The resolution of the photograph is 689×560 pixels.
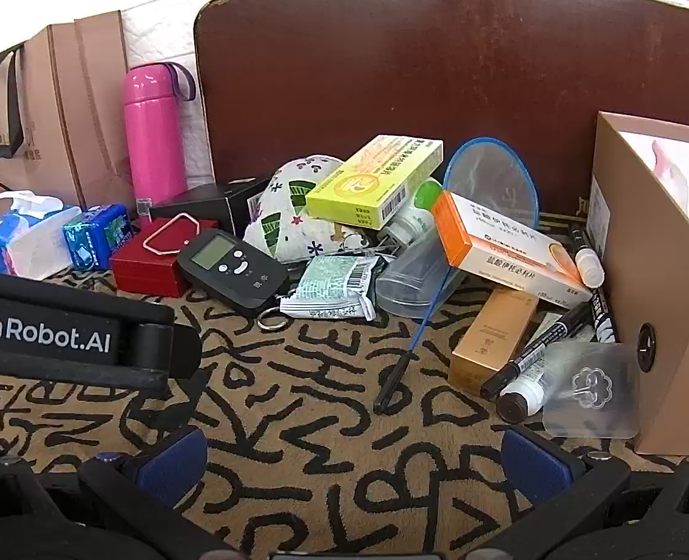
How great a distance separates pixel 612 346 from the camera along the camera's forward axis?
22.3cm

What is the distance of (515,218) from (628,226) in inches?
4.28

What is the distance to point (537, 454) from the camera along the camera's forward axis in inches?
3.89

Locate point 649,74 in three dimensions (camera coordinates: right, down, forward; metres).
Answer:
(0.269, -0.192, 0.311)

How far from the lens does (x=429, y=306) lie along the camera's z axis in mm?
299

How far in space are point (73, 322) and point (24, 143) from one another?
21.70 inches

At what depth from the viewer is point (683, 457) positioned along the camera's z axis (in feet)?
0.60

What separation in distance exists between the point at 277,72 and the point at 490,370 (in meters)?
0.36

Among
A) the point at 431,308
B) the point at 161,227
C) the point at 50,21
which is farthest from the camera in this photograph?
the point at 50,21

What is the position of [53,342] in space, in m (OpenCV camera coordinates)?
(-0.061, 0.012, 0.080)

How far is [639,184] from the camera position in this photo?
229mm

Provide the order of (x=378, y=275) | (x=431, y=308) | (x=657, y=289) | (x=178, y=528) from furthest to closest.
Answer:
(x=378, y=275) > (x=431, y=308) > (x=657, y=289) > (x=178, y=528)

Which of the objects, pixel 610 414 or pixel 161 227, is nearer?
pixel 610 414

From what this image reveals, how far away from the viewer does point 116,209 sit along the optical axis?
1.383ft

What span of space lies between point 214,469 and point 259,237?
0.680ft

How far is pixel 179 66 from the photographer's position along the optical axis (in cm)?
44.0

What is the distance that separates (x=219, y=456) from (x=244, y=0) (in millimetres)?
421

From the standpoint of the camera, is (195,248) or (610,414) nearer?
(610,414)

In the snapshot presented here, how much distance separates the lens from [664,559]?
0.04m

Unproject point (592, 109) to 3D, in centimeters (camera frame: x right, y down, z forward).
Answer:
(22.1, -15.9, 34.8)

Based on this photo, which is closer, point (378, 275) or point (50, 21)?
point (378, 275)

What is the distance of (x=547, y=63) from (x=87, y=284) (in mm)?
471

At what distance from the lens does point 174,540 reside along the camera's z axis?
0.06 meters
